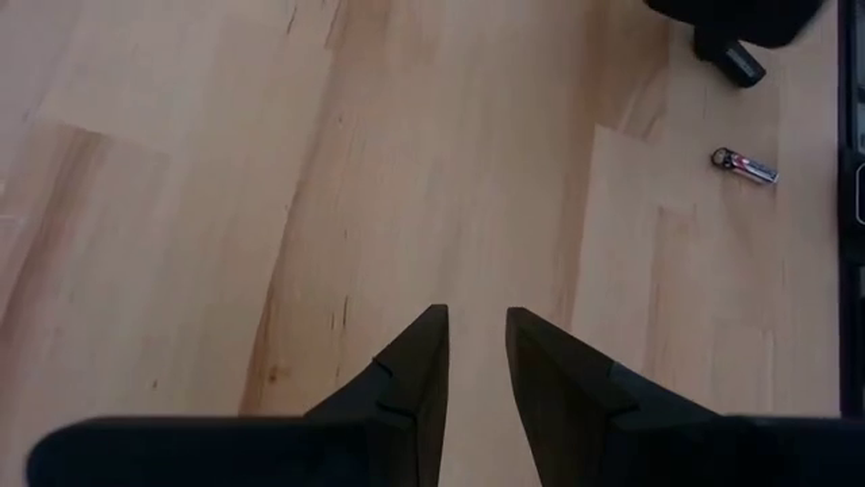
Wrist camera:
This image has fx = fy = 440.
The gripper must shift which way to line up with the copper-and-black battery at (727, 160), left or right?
Right.

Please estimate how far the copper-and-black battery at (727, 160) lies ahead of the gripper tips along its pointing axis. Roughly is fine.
0.16 m.

